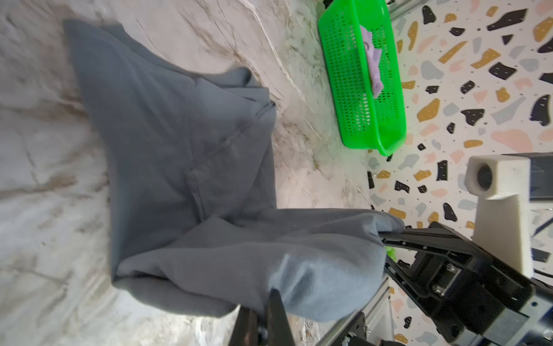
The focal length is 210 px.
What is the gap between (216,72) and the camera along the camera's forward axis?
0.297 m

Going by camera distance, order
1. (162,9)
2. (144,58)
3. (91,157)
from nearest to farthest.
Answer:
(91,157) < (144,58) < (162,9)

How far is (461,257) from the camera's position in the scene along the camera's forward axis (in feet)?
0.568

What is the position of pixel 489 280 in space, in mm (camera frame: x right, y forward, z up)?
(163, 166, -78)

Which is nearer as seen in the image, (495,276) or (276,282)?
(276,282)

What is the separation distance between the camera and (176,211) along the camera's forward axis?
234mm

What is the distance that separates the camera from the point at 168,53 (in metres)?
0.250

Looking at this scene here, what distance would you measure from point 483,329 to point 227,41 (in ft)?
1.307

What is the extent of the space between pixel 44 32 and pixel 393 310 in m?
0.920

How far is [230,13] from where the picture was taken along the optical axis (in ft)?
1.073

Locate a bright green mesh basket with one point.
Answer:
(351, 84)

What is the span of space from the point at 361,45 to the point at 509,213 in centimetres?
37.7

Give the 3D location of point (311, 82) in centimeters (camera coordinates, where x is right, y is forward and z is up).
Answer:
(7.5, 47.1, 18.4)

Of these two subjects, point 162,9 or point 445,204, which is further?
point 445,204

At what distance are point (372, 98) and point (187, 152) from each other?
38.6 cm

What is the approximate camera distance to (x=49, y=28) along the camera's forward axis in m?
0.177

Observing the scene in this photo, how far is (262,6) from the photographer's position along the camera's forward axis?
381mm

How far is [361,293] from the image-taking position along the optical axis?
0.405 ft
